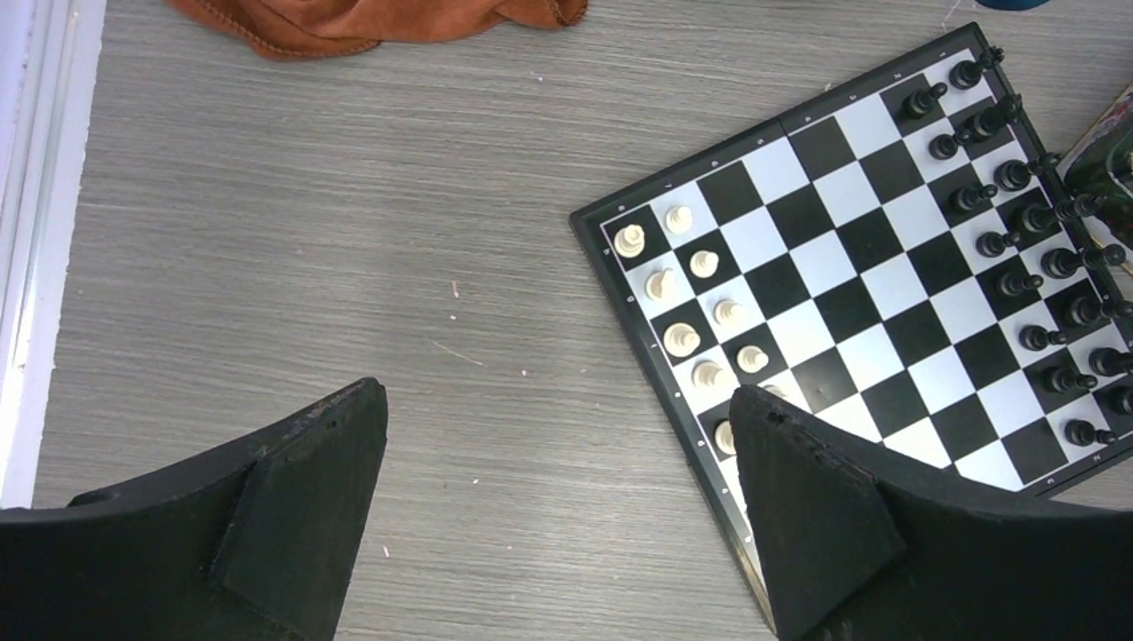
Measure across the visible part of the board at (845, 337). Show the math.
True span: about 28.0 cm
Endpoints: (671, 421), (1082, 224)
Span in the image = sqrt((1082 - 671)^2 + (421 - 224)^2) = 456 px
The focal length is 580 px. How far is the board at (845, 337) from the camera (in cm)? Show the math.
Depth = focal length * true span / span in the image = 580 * 28.0 / 456 = 35.6 cm
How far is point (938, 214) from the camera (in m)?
0.349
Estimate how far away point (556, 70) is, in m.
0.368
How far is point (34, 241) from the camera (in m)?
0.362
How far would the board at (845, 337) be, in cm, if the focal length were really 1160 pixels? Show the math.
Depth = focal length * true span / span in the image = 1160 * 28.0 / 456 = 71.2 cm
